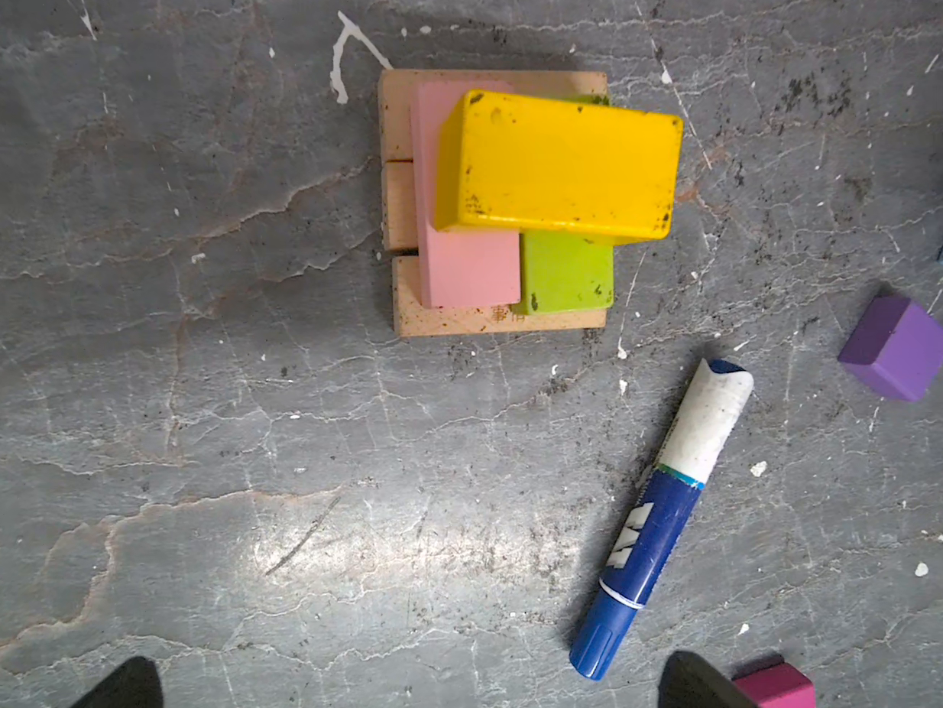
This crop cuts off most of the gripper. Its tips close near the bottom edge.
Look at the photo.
Input: What direction, left or right, puts the gripper in line with the pink block at pixel (471,261)?
Output: right
Input: How much should the hand move in the plane at right angles to the fingers to point right at the lime-green block at pixel (568,277)?
Output: 51 millimetres to the right, 47 millimetres up
Input: Calculate the tool-frame translation, excluding approach, that aligns the gripper with the purple cube.
Output: 197 millimetres to the right, 10 millimetres up
Input: Determine the axial distance between the fingertips and the lime-green block at pixel (568,277).
Output: 99 millimetres
